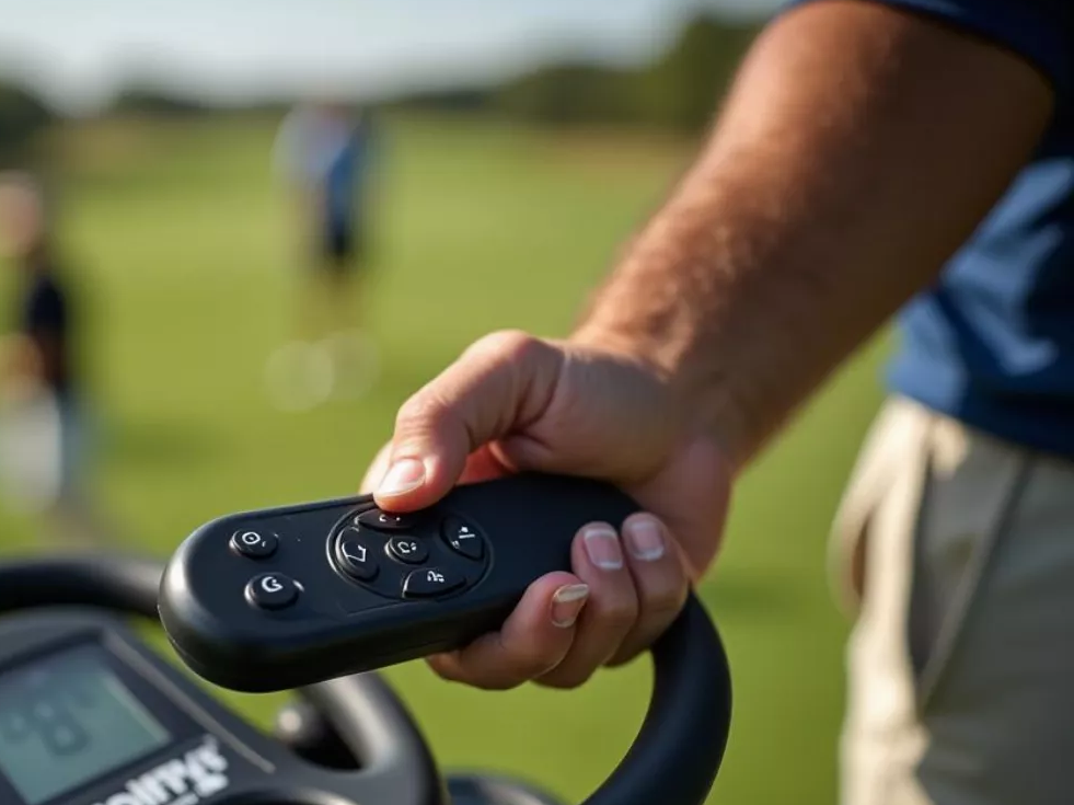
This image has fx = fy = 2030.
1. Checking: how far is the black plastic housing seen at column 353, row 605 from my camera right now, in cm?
56.1 cm
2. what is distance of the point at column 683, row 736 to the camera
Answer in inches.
21.2 in
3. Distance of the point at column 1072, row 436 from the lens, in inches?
29.1 in
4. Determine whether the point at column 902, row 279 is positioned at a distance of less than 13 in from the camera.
no
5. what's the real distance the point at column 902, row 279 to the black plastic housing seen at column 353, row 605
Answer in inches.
10.8 in
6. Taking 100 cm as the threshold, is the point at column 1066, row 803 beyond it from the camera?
no
